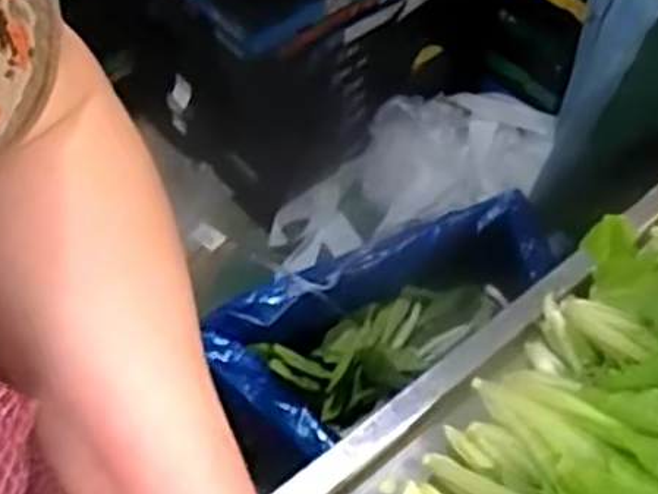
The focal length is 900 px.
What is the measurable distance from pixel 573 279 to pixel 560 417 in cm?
14.4

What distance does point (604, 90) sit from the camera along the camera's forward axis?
979mm

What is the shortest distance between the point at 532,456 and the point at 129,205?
278mm

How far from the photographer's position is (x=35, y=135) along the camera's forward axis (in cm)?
36.3

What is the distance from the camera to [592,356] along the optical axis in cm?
57.0

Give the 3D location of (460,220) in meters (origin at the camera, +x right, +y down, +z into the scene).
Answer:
(0.143, -0.029, 0.960)

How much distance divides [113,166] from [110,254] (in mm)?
38

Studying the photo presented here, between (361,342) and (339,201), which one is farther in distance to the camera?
(339,201)

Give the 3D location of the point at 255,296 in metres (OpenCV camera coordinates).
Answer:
(-0.069, 0.047, 0.885)

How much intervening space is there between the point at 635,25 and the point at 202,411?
28.84 inches

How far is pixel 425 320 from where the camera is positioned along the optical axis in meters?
0.92

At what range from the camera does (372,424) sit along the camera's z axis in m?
0.58

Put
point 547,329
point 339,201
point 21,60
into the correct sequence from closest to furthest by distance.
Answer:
point 21,60 → point 547,329 → point 339,201

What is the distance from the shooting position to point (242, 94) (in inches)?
57.51

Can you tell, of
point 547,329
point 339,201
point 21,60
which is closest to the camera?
point 21,60

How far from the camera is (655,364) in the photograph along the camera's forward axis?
503 millimetres

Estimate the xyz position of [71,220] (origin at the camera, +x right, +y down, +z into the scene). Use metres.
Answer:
(-0.101, -0.011, 0.367)

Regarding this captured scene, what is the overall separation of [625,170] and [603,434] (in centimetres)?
54.3

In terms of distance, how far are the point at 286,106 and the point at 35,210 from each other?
1.12 metres

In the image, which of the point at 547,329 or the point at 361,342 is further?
the point at 361,342

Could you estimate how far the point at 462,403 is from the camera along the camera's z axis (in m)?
0.57

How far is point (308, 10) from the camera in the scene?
1294mm
